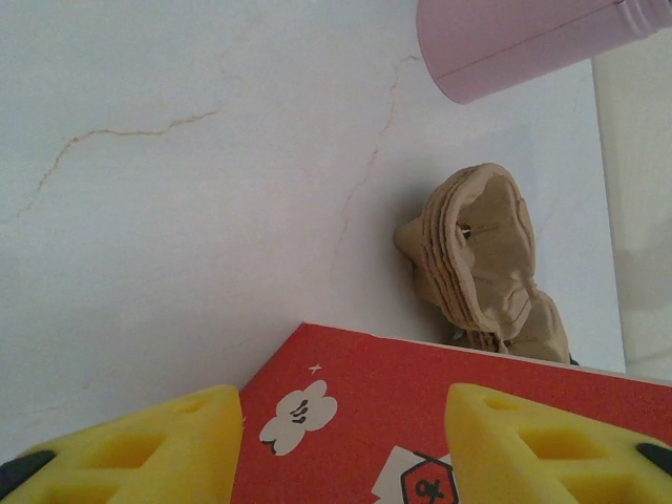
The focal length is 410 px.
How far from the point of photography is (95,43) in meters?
0.182

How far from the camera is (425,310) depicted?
32.7 cm

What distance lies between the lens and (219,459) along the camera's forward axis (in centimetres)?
8.0

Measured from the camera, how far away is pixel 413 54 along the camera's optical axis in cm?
33.2

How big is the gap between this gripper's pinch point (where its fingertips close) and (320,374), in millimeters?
110

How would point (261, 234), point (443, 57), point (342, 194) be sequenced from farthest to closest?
point (443, 57) > point (342, 194) > point (261, 234)

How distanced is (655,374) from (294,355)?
70.8 centimetres

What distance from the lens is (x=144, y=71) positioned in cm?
19.6

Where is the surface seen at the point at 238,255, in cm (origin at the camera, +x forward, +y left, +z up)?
(22.4, 5.3, -0.2)

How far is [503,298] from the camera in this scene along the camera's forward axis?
291 millimetres

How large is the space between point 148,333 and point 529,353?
0.992ft

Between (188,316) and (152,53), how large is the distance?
0.426 ft

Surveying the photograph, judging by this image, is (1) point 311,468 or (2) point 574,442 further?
(1) point 311,468

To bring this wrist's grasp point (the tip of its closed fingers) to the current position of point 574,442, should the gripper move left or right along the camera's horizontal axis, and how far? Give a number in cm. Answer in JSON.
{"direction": "right", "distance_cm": 3.9}

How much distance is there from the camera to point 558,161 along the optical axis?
51.8cm

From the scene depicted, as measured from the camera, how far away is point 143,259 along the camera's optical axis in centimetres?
19.2

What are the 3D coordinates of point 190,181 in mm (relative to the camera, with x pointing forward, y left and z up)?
(208, 74, 36)

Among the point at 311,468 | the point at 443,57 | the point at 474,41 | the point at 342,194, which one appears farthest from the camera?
the point at 443,57

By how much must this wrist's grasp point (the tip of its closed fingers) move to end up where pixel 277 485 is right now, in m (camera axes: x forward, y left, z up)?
(0.059, 0.023, -0.052)

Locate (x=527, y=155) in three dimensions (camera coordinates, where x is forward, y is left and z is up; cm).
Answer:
(46.1, -21.4, 10.7)

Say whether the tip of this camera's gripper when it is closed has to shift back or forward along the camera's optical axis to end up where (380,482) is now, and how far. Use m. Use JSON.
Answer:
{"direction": "forward", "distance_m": 0.042}

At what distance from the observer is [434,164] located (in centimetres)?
34.4

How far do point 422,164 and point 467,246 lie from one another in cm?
7.5

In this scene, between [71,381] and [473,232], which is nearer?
[71,381]

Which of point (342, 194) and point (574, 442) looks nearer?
point (574, 442)

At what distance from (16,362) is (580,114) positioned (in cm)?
66.9

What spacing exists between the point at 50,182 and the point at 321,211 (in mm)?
144
